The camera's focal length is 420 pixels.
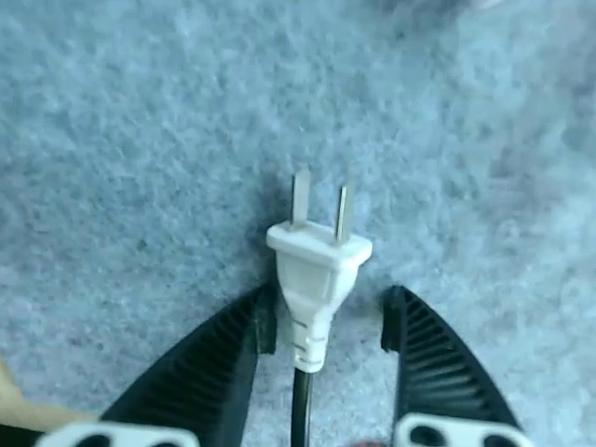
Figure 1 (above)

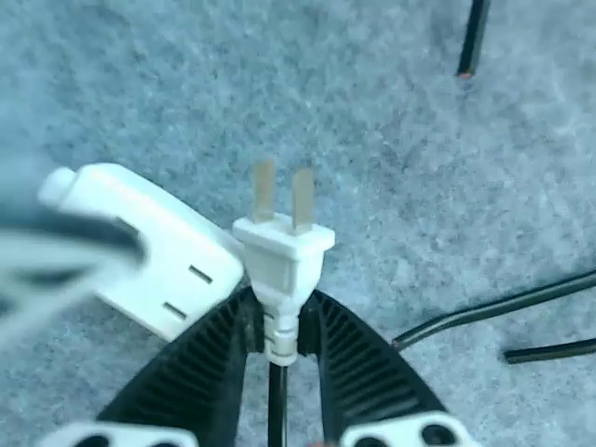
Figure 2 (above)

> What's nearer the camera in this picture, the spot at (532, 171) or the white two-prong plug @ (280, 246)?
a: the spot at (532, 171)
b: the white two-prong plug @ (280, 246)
b
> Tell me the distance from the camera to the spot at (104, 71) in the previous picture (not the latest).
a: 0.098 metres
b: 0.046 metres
a
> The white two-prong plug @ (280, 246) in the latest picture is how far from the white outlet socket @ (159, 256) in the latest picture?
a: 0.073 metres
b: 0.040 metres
b
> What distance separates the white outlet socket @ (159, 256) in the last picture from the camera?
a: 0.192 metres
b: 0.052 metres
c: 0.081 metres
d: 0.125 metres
d
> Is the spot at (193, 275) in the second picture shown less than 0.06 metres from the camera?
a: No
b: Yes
a
